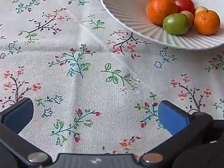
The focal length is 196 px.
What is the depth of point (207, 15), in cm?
21.2
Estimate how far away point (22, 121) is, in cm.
11.9
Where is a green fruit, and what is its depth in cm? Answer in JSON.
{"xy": [176, 24], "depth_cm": 21.9}
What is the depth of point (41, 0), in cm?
31.2
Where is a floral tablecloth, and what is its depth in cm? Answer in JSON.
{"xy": [62, 38], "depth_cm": 25.3}
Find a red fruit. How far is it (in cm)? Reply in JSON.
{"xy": [184, 4], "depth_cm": 25.2}
